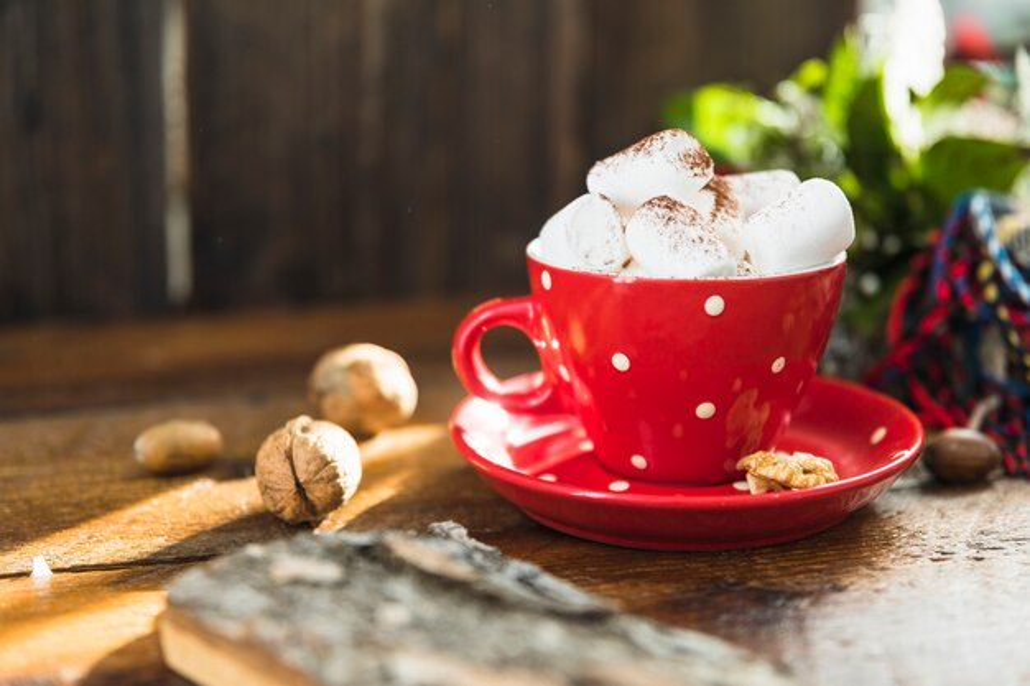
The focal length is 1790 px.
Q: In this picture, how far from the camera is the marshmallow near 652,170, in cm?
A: 56.5 centimeters.
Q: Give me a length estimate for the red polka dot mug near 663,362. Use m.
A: 0.115 meters.
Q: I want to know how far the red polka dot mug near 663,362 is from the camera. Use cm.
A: 56.1 centimeters.
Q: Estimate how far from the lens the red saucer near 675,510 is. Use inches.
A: 21.2 inches.
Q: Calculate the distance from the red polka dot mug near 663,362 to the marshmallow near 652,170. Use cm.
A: 6.1 centimeters.
